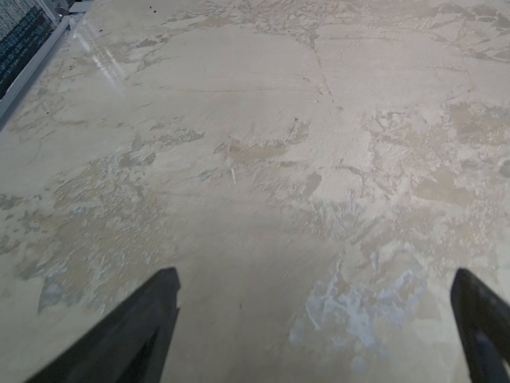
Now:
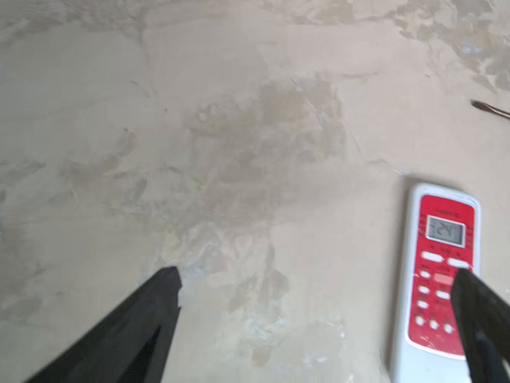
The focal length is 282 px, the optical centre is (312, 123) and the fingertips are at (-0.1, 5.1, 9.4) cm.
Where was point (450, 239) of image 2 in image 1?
out of view
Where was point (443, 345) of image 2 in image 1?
out of view
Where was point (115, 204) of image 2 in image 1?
[281, 195]
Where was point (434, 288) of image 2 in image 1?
out of view
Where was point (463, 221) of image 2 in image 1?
out of view
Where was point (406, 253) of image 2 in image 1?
out of view
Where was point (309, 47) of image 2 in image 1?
[497, 79]
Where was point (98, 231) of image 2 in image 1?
[257, 223]
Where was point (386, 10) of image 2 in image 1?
out of view
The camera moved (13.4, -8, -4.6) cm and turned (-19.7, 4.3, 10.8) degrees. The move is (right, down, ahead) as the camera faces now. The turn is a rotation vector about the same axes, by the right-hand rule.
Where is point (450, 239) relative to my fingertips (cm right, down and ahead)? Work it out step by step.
In image 1: out of view, so can't triangulate
Depth: about 21.0 cm
Right of the camera: about 10.3 cm
Down from the camera: about 8.1 cm
Offset = (right, down, depth) - fingertips = (10.3, 8.1, 21.0) - (-0.1, 5.1, 9.4) = (10.4, 3.0, 11.6) cm
Is that point where the fingertips would close? no
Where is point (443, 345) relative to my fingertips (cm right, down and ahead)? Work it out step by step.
In image 1: out of view, so can't triangulate
Depth: about 19.0 cm
Right of the camera: about 8.9 cm
Down from the camera: about 14.1 cm
Offset = (right, down, depth) - fingertips = (8.9, 14.1, 19.0) - (-0.1, 5.1, 9.4) = (9.0, 9.0, 9.6) cm
Is that point where the fingertips would close? no
